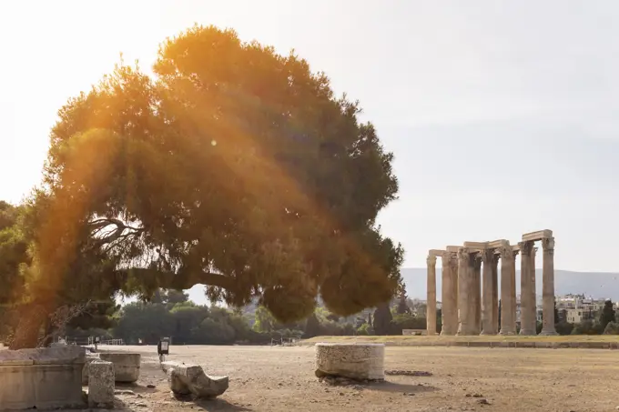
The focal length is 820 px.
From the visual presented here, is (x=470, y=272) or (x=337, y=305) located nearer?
(x=337, y=305)

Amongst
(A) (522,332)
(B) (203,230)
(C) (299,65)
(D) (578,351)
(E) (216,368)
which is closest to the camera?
(B) (203,230)

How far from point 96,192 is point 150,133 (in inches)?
77.1

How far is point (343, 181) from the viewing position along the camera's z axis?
786 inches

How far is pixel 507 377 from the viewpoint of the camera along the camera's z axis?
2336 centimetres

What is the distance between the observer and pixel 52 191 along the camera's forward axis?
1798 cm

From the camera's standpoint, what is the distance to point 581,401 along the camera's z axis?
1681cm

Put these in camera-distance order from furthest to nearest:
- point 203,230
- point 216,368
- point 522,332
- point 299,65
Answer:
point 522,332 > point 216,368 > point 299,65 > point 203,230

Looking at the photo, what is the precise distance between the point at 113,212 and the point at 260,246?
3276 mm

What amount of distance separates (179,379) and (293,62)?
27.0ft

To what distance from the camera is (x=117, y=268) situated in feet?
60.1

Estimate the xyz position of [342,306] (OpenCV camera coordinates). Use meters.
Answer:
(0.84, 2.55, 20.81)

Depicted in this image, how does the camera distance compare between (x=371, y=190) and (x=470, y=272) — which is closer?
(x=371, y=190)

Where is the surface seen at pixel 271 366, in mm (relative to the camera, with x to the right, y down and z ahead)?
(-1371, 5849, 29922)

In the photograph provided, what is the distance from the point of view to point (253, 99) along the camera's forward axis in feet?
61.2

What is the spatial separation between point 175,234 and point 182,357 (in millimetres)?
22707

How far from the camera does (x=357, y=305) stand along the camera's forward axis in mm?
20797

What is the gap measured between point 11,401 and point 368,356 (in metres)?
8.86

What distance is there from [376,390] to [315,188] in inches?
195

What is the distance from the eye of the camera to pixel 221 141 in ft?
59.2

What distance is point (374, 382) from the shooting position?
68.6 feet

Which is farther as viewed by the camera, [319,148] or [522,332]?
[522,332]

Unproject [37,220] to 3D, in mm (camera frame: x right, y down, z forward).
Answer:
(-5872, 315, 17812)
